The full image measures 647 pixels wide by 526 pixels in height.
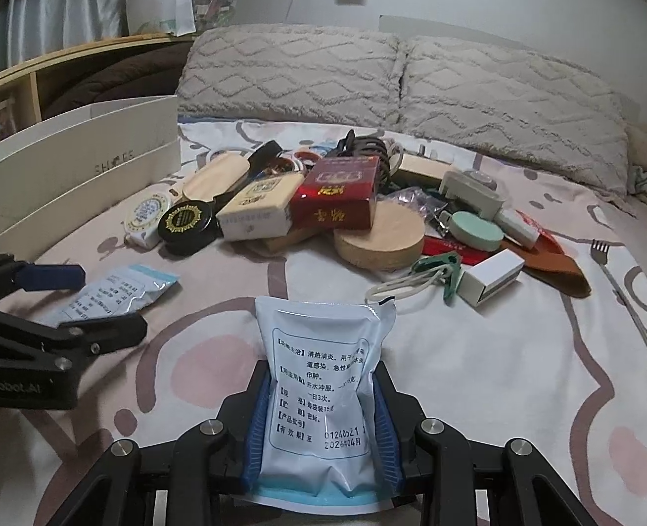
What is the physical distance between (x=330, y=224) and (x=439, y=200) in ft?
0.45

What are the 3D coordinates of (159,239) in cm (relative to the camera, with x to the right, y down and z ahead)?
(-14.1, -2.3, 23.6)

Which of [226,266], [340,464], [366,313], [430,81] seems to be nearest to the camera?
[340,464]

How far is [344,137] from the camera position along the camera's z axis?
474mm

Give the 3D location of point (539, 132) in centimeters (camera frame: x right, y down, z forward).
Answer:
(50.8, -32.4, 54.6)

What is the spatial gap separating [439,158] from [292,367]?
0.40 meters

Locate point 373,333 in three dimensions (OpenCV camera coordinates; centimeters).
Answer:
(2.1, 2.9, 12.4)

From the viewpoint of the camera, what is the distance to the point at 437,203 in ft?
0.84

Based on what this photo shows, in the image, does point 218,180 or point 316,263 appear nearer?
point 316,263

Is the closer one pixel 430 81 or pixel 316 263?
pixel 316 263

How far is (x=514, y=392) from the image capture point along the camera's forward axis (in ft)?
0.41

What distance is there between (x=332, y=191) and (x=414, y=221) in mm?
64

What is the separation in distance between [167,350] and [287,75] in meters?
0.76

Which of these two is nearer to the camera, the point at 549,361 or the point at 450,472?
the point at 450,472

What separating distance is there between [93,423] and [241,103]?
78.8 cm

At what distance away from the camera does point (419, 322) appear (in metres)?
0.17

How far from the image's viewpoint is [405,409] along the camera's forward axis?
8.4 centimetres

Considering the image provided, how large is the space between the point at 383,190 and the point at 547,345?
197 millimetres

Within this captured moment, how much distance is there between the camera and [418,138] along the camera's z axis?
446mm

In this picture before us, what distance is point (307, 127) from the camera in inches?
19.95

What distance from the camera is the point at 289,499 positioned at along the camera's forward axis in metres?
0.07

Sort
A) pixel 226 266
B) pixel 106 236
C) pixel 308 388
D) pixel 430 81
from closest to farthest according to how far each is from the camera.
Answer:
pixel 308 388
pixel 226 266
pixel 106 236
pixel 430 81

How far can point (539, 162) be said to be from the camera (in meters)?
0.55
